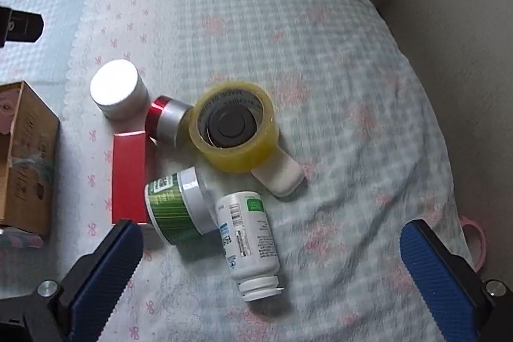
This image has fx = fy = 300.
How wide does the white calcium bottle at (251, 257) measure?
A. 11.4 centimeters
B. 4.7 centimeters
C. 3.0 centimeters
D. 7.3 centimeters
B
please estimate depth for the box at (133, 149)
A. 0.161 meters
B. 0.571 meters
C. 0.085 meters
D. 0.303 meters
D
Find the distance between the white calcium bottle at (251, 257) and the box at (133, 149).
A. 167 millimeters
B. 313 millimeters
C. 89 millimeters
A
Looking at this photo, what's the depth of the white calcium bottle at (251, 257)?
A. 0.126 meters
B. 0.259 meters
B
